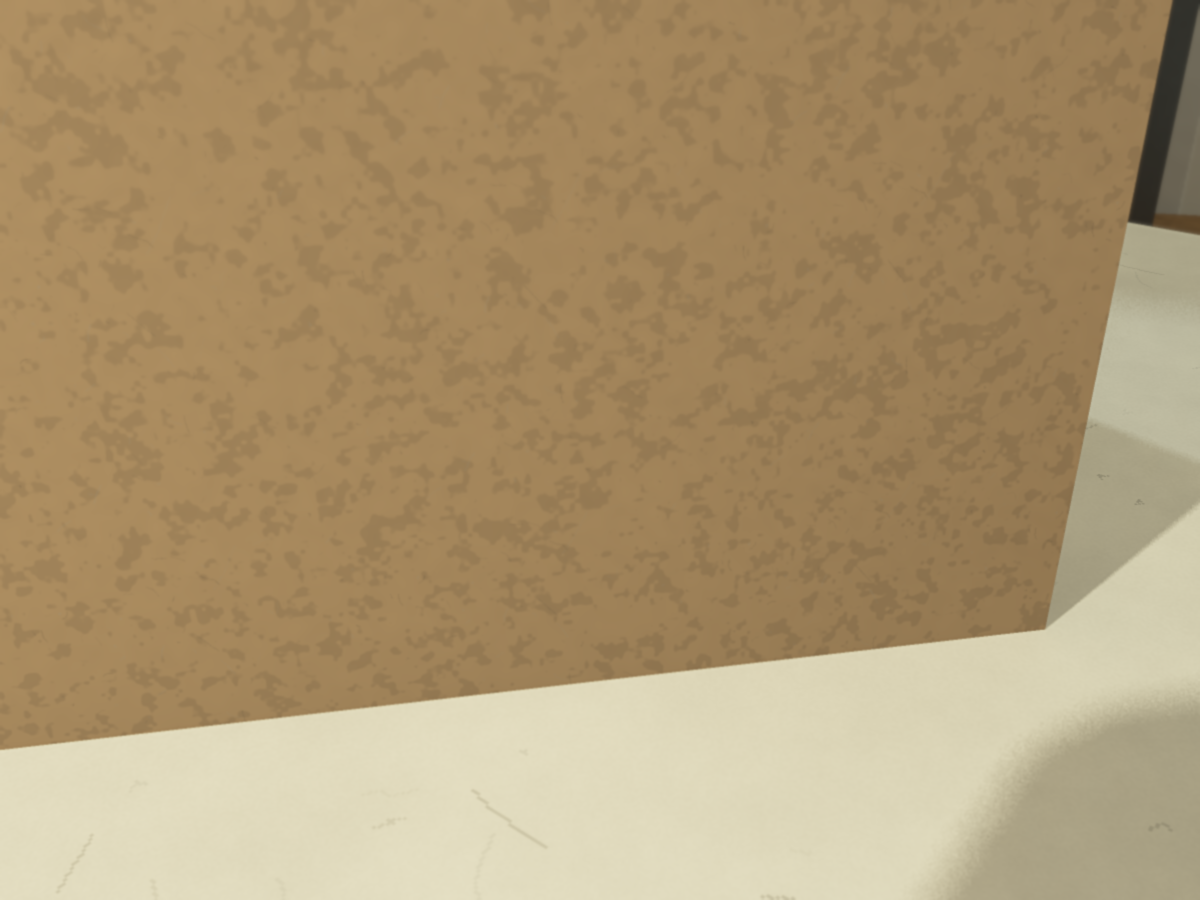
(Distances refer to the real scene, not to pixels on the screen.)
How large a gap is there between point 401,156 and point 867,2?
78 mm

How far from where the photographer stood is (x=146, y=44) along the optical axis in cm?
17.7

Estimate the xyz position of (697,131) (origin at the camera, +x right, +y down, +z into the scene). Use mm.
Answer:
(16, -52, 196)

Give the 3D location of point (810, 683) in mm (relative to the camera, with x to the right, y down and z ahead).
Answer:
(43, 47, 245)

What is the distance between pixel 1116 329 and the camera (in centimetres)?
40.4

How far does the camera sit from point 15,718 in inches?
8.97

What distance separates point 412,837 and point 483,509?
0.059 meters

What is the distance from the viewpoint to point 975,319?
0.725 ft

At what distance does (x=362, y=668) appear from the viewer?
23.5 cm

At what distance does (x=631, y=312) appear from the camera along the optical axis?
20.9cm

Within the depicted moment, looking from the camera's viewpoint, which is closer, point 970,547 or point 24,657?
point 24,657

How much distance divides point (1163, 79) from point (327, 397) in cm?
240.9

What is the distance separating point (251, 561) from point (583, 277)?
80 mm

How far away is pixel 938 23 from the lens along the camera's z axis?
0.194 meters

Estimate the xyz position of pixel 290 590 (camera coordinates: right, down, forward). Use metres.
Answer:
(-0.058, 0.026, 0.224)

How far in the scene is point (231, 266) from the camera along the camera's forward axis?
19.4cm

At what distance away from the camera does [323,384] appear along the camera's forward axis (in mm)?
206

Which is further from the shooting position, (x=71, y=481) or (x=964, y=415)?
(x=964, y=415)

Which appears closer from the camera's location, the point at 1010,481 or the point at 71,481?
the point at 71,481

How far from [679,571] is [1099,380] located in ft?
0.643
